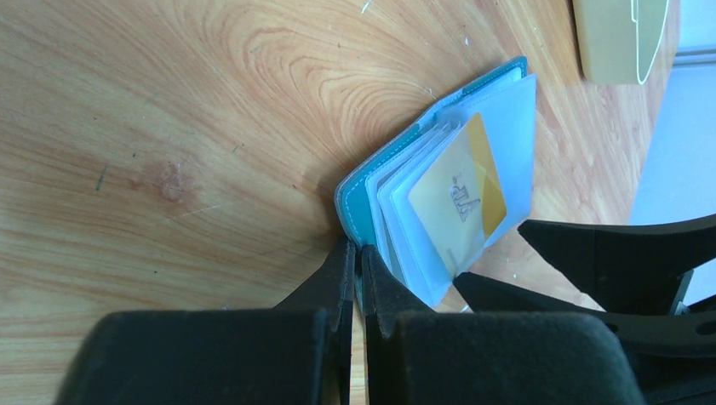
(1) So how far is the card holder @ (x=362, y=207) from pixel (x=97, y=281)?
A. 3.3 in
B. 1.8 in
Solution: A
(2) Which is further into the scene, pixel (x=183, y=191) or the card holder @ (x=362, y=207)?
A. pixel (x=183, y=191)
B. the card holder @ (x=362, y=207)
Solution: B
(3) How much distance separates the camera from pixel (x=297, y=42)?
A. 8.7 in
B. 15.9 in
C. 4.8 in
Solution: C
(4) For this image, determine the depth of pixel (x=97, y=281).
A. 3.7 in
B. 6.9 in
C. 12.8 in
Solution: A
(5) How far off is pixel (x=639, y=327) from whoever took this picture?
A. 8.6 in
B. 5.4 in
Solution: B
